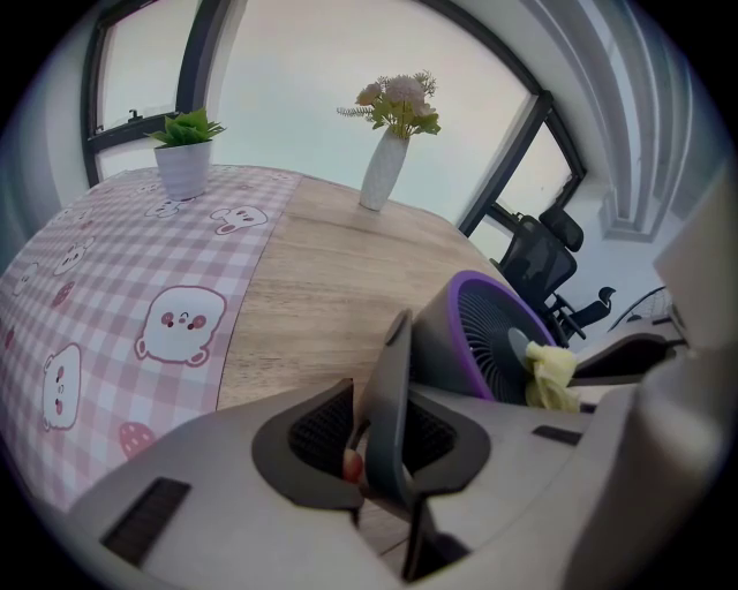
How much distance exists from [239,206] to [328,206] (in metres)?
0.170

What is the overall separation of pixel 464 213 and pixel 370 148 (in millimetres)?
755

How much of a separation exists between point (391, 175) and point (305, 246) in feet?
0.900

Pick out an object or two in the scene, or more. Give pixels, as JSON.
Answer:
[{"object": "thin dark plate", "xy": [390, 393]}]

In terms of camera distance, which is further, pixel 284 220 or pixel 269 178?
pixel 269 178

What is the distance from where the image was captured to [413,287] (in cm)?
24.4

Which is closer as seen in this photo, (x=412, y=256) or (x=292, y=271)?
(x=292, y=271)

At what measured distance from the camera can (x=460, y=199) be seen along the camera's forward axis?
3.244ft

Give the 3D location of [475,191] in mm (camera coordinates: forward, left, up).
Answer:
(951, -719, 688)

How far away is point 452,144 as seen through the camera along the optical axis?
2.388 feet

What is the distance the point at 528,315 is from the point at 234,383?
0.272m

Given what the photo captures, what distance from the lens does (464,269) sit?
1.198ft

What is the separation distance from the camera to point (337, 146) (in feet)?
2.313

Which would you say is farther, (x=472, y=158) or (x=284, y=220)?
(x=472, y=158)

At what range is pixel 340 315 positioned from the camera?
0.556 feet

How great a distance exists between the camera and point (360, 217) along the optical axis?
35.0cm

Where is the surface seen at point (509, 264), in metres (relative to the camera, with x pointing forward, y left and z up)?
(0.923, -0.901, 0.194)

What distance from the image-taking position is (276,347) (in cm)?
12.6
